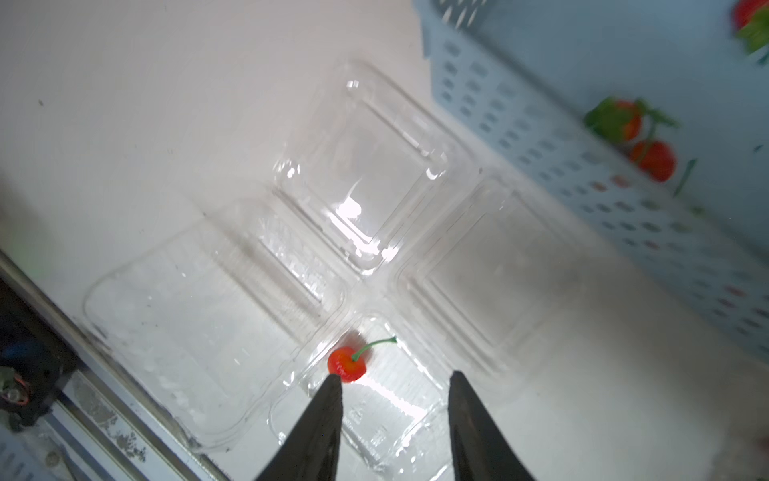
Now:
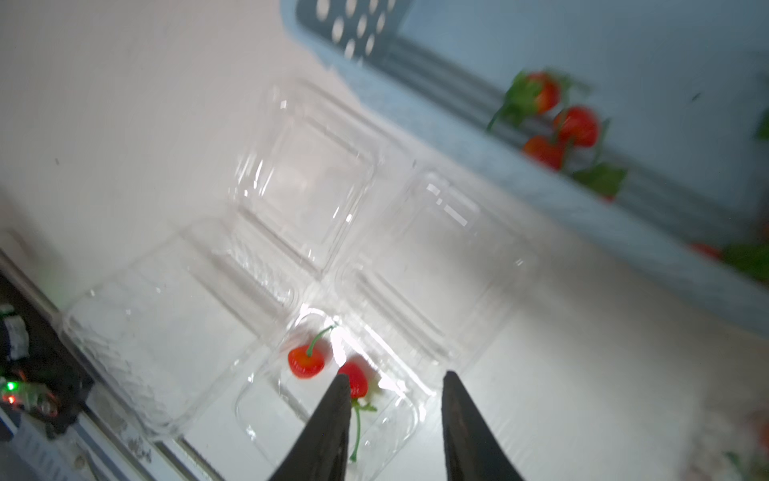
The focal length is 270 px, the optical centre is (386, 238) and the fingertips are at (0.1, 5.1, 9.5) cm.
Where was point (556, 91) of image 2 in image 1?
[639, 123]
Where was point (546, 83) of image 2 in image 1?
[635, 113]
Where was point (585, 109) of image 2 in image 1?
[666, 146]
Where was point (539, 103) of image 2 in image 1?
[625, 131]
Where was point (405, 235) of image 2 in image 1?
[463, 242]
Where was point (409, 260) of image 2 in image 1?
[466, 268]
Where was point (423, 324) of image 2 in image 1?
[474, 334]
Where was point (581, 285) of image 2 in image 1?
[627, 307]
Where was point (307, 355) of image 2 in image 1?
[352, 360]
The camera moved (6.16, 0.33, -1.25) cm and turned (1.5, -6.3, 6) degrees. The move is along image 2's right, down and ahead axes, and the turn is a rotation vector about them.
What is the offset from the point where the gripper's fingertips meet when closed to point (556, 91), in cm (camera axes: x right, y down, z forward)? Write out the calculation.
Match in image 1: (639, 123)
Lens distortion: small
Corrected for the turn = (639, 123) rotated by (-1.5, 6.3, -6) degrees = (682, 88)
Parallax in x = 682 − 556 = 126 px
Pixels from centre = 682 − 386 = 296 px
Depth = (focal length × move right − pixels from centre × move ahead) ÷ parallax = (270 × 6.16 − 296 × (-1.25)) ÷ 126 = (1663.2 − (-370)) ÷ 126 = 2033.2 ÷ 126 = 16.1 cm
Right of the camera ≈ 10.1 cm
Down from the camera ≈ -8.2 cm
From the fingertips = (right, down, depth) − fingertips = (10.1, -8.2, 16.1) − (0.1, 5.1, 9.5) = (10.0, -13.3, 6.6) cm
Is that point where the fingertips would close? no
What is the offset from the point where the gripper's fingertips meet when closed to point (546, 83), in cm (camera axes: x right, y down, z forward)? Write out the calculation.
Match in image 1: (635, 113)
Lens distortion: small
Corrected for the turn = (635, 113) rotated by (-1.5, 6.3, -6) degrees = (676, 78)
Parallax in x = 676 − 546 = 130 px
Pixels from centre = 676 − 386 = 290 px
Depth = (focal length × move right − pixels from centre × move ahead) ÷ parallax = (270 × 6.16 − 290 × (-1.25)) ÷ 130 = (1663.2 − (-362.5)) ÷ 130 = 2025.7 ÷ 130 = 15.6 cm
Right of the camera ≈ 9.3 cm
Down from the camera ≈ -8.4 cm
From the fingertips = (right, down, depth) − fingertips = (9.3, -8.4, 15.6) − (0.1, 5.1, 9.5) = (9.2, -13.5, 6.1) cm
Is that point where the fingertips would close? no
